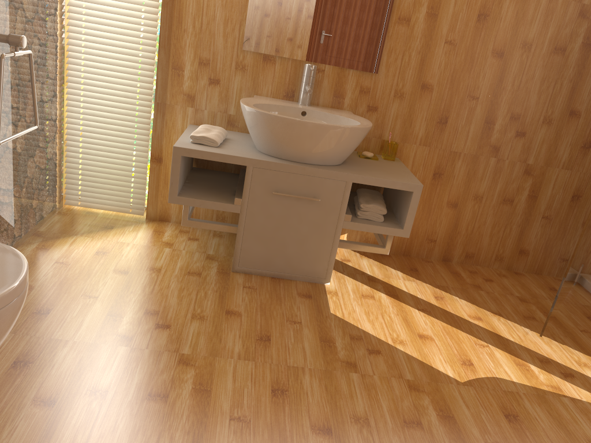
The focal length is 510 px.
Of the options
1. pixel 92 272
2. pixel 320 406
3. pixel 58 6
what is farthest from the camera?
pixel 58 6

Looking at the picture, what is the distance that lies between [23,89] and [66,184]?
0.74 metres

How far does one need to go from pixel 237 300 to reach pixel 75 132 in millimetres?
1294

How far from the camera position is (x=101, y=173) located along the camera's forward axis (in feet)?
9.01

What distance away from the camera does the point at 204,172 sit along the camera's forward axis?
8.89ft

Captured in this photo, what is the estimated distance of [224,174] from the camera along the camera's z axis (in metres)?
2.74

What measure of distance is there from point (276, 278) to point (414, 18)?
1.46 m

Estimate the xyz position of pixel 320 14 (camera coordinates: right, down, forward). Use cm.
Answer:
(12, -102, 251)

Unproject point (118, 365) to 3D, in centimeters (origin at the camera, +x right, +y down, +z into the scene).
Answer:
(-59, 48, 171)

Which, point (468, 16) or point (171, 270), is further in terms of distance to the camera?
point (468, 16)

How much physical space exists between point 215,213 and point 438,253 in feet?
4.35

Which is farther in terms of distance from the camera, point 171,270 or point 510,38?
point 510,38

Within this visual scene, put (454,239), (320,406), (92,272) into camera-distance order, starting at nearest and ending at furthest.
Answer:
(320,406), (92,272), (454,239)

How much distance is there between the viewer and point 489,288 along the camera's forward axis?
281cm

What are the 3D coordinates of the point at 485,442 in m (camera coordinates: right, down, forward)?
(0.62, 0.72, 1.67)

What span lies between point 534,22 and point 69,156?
2492 millimetres

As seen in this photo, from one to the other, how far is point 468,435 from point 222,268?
1.31m

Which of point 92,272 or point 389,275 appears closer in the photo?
point 92,272

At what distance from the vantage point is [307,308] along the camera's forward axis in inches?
89.1

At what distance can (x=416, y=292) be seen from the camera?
2.60m

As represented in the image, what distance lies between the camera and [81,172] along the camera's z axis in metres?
2.76

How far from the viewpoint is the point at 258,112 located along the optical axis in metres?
2.23

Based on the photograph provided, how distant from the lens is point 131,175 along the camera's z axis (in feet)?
9.10
